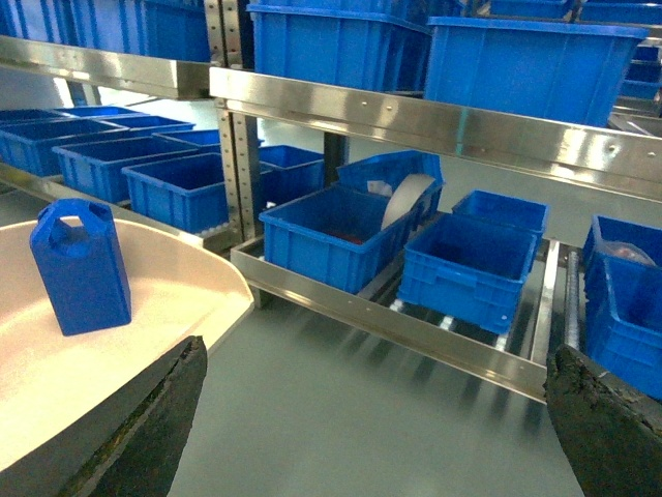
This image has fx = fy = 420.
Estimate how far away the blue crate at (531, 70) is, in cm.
70.9
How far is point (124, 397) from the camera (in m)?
0.08
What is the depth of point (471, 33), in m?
0.75
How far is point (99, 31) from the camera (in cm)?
120.9
